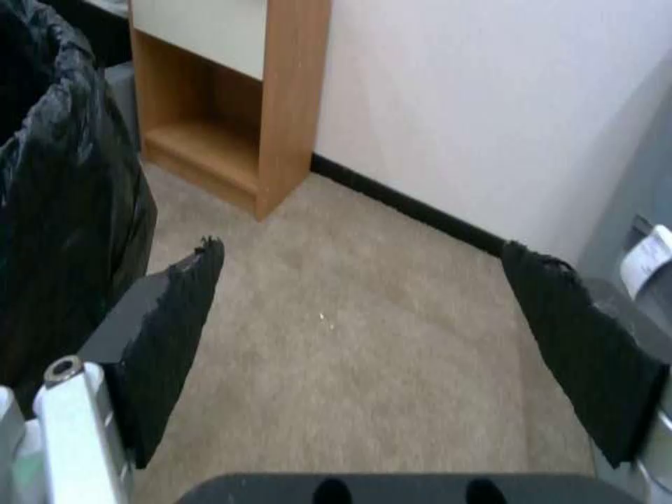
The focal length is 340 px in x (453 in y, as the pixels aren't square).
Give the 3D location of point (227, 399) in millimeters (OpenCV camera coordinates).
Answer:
(-179, 180, 558)

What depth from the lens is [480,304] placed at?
0.874 meters

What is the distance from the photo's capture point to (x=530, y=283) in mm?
107

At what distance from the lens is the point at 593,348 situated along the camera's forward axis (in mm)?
84

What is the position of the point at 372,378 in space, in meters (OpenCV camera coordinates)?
(0.068, 0.179, 0.649)

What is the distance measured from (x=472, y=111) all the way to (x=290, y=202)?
1.775 ft

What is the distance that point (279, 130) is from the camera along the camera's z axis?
877mm

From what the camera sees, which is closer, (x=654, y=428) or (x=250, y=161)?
(x=654, y=428)

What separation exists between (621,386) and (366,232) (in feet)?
2.974

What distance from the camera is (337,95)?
3.460 ft

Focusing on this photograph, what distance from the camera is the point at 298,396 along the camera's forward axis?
0.590m

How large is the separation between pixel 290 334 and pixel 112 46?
0.734 metres

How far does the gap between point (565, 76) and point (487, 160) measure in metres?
0.228

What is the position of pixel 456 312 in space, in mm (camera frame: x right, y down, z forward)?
(291, 109, 833)

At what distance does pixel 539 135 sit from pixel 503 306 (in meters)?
0.353

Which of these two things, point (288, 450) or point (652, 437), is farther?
point (288, 450)

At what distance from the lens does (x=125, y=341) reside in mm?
76

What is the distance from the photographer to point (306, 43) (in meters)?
0.890

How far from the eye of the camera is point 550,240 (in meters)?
0.982

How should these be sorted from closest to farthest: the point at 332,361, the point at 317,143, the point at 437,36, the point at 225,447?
the point at 225,447, the point at 332,361, the point at 437,36, the point at 317,143

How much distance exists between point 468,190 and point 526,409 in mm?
499

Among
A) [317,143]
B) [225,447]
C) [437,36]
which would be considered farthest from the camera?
[317,143]

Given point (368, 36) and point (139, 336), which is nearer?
point (139, 336)
